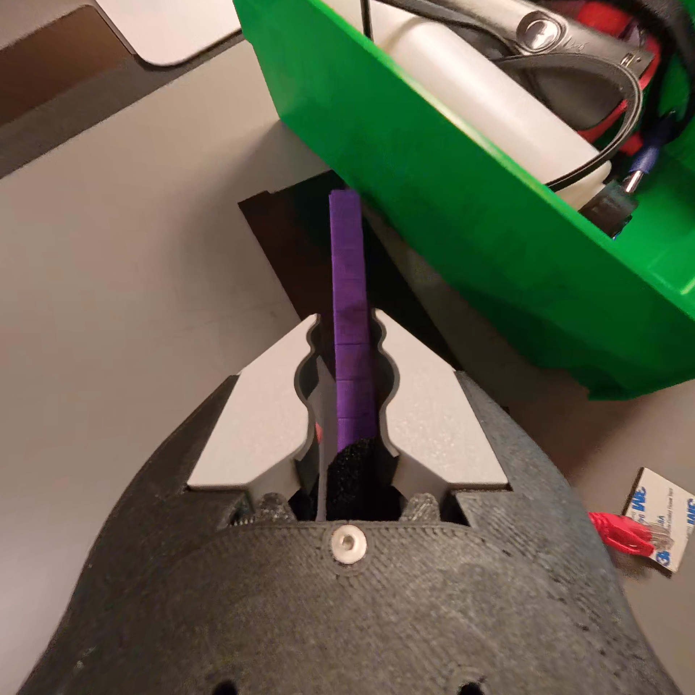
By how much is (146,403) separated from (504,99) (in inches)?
9.97

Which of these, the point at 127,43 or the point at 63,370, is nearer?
the point at 63,370

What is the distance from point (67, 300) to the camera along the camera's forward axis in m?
0.201

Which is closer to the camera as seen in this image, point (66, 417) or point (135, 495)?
point (135, 495)

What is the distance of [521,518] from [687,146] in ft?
0.961

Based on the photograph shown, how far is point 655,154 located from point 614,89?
0.066 m

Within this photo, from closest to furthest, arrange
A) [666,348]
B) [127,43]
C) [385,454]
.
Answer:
[385,454]
[666,348]
[127,43]

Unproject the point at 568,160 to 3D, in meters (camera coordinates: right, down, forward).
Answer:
(0.095, -0.081, 0.126)

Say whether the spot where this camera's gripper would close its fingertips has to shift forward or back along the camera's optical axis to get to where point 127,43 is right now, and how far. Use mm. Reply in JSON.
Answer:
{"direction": "forward", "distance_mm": 98}

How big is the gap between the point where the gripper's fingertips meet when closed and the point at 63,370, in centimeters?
19.2

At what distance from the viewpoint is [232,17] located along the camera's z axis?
0.819 feet

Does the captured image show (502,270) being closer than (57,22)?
Yes

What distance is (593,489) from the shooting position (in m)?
0.163

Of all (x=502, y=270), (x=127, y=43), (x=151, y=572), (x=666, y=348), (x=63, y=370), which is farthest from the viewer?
(x=127, y=43)

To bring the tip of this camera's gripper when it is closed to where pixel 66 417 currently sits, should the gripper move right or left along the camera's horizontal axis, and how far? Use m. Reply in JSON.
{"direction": "left", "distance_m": 0.177}

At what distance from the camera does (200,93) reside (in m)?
0.237

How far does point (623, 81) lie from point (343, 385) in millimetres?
176

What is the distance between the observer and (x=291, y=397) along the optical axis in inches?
3.38

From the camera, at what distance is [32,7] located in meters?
0.265

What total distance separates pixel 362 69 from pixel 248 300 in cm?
13.4

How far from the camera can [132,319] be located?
0.644ft

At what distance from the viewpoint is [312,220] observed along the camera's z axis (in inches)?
8.15

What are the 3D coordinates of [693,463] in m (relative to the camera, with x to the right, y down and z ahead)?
(0.194, 0.065, 0.164)

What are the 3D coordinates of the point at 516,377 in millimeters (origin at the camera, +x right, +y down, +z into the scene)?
(103, 18, 179)

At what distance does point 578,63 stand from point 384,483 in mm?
216

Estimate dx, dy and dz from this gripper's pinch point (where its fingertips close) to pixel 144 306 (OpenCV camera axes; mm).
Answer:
(-138, -11, 46)

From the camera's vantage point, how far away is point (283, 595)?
1.75 inches
